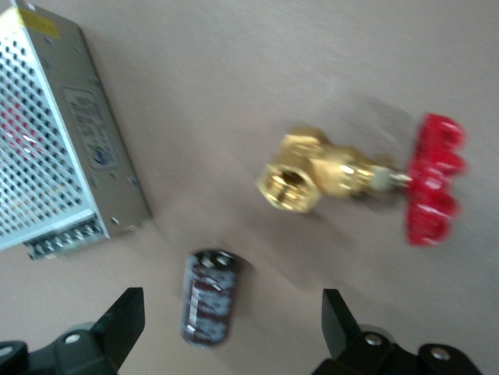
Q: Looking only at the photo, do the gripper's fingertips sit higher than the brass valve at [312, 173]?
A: no
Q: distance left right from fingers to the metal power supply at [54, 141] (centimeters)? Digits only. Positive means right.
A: -9
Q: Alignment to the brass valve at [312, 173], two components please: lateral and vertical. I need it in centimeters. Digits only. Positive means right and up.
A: (4, 7)
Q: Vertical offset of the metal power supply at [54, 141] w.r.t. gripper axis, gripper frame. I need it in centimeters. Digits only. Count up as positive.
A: 9
